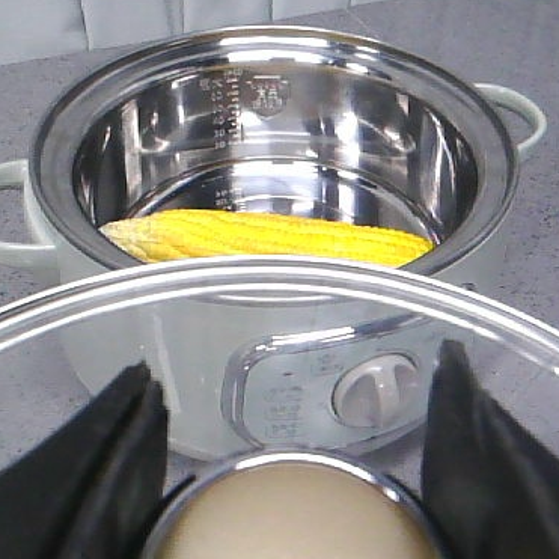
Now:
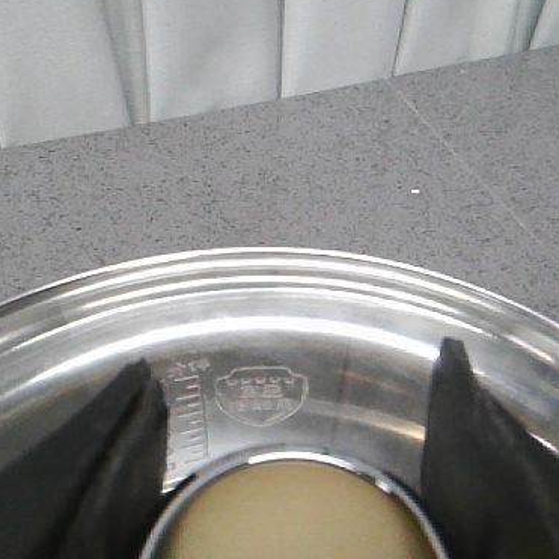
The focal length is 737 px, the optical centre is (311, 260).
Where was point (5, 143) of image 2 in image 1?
[92, 46]
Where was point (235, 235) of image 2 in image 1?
hidden
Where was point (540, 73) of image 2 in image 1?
[453, 2]
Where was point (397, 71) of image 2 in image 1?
[352, 2]
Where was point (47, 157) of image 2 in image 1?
[120, 54]
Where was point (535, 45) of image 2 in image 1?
out of view
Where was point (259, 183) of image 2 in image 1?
hidden
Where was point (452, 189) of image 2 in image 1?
hidden
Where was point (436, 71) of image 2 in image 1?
[380, 3]
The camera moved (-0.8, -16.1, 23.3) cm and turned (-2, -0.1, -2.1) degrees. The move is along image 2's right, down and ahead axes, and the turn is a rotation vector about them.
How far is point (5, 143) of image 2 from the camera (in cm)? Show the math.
Match in image 1: (92, 46)
Lens distortion: small
With the camera's turn undone = (92, 46) rotated by (2, 0.1, 2.1) degrees = (100, 10)
Disparity in y = 10 − 143 = -133 px
Pixels from centre = 10 − 260 = -250 px
Depth = (focal length × move down − pixels from centre × move ahead) / disparity = (737 × (-16.1) − (-250) × 23.3) / (-133) = (-11865.7 − (-5825)) / (-133) = -6040.7 / (-133) = 45.4 cm
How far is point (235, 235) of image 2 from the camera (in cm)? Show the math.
Match in image 1: hidden, so can't triangulate
Depth ≈ 41.9 cm
